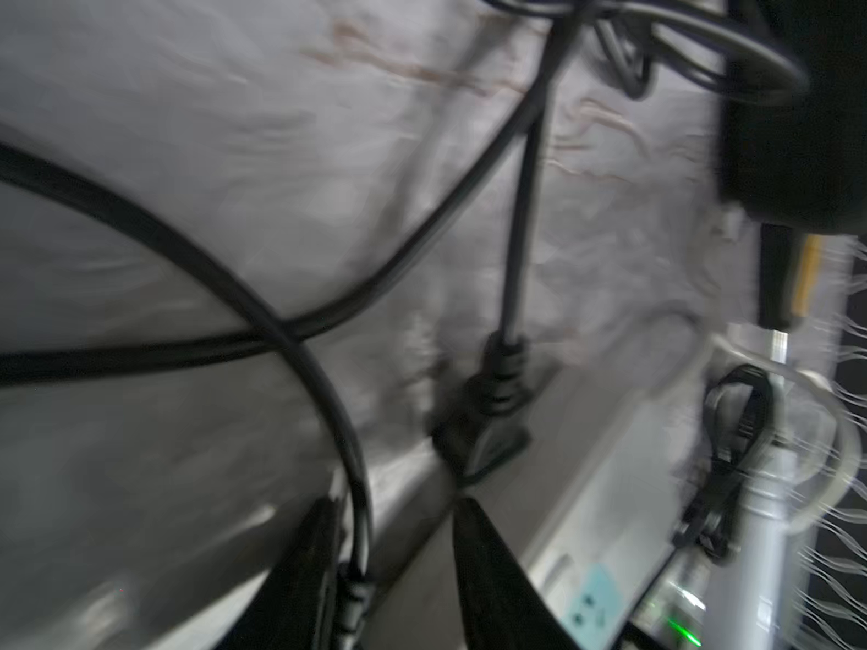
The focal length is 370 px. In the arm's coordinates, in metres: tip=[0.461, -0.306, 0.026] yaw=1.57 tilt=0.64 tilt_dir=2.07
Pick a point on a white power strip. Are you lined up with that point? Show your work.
White power strip: at (582, 505)
Spot straight below the gripper: (375, 496)
Offset right in the image ~ 0.051 m
Offset up in the image ~ -0.004 m
Image right, in the arm's axes = (cos(yaw), sin(yaw)) = (cos(1.57), sin(1.57)) = (0.001, 1.000)
Image up, in the arm's axes = (-sin(yaw), cos(yaw)) = (-1.000, 0.001)
Move = offset right * image right + offset up * image up = 0.051 * (0.001, 1.000) + (-0.004) * (-1.000, 0.001) = (0.004, 0.051) m
Goal = tip + move = (0.461, -0.306) + (0.004, 0.051) = (0.465, -0.255) m
Length of the move = sqrt(0.004**2 + 0.051**2) = 0.051 m
Lined up (within 0.02 m)? 0.051 >= 0.02, so no
